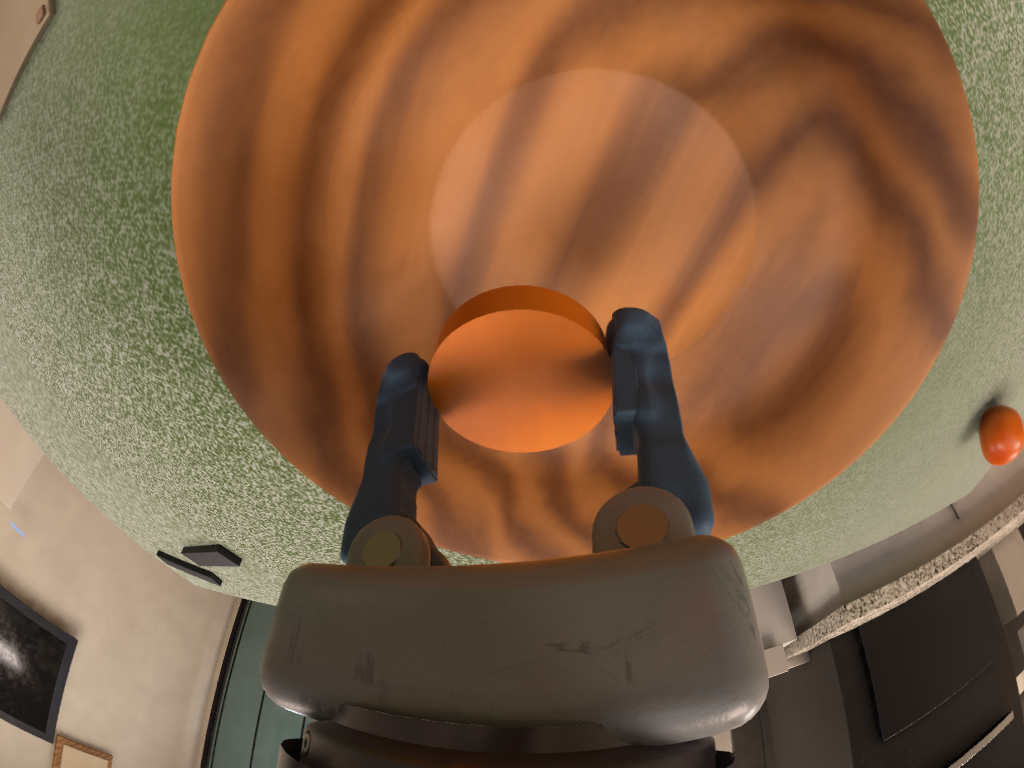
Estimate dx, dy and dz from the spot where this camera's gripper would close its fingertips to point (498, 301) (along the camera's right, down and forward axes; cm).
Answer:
(-0.6, -1.4, -2.0)

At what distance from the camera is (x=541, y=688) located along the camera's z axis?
3.4 cm

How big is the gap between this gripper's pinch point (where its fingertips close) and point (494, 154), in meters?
0.092

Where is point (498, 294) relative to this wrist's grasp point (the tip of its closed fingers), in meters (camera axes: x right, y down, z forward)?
(-0.006, -0.017, -0.017)

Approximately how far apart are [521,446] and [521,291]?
5.4 centimetres

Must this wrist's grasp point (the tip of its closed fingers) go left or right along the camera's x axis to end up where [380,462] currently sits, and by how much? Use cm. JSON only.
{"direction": "left", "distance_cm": 3.5}

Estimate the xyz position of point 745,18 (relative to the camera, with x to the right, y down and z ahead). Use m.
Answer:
(0.085, -0.133, 0.079)

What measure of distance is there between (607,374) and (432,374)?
0.166 ft

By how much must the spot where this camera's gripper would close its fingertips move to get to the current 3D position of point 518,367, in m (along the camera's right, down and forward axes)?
(-0.001, 0.003, -0.013)

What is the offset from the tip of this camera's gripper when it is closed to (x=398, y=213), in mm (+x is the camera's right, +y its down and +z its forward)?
(-52, -67, 32)

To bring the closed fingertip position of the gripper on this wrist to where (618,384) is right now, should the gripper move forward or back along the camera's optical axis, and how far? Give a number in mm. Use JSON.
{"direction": "back", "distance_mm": 32}

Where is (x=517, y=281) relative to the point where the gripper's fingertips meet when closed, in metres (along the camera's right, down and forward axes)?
(0.000, -0.042, 0.061)

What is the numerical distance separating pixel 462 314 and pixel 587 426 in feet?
0.176

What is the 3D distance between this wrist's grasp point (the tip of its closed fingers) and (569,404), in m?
0.021

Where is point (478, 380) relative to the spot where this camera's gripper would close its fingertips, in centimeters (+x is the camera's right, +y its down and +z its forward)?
(-1.2, 0.6, -0.9)

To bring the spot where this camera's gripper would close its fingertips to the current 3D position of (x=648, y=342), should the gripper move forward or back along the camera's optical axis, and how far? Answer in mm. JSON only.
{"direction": "back", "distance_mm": 24}

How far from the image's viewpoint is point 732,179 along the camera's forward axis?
0.143 meters

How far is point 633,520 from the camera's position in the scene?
62mm

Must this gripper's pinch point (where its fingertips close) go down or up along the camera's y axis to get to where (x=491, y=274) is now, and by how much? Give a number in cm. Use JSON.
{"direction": "up", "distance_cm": 4.5}

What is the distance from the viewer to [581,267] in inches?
7.00
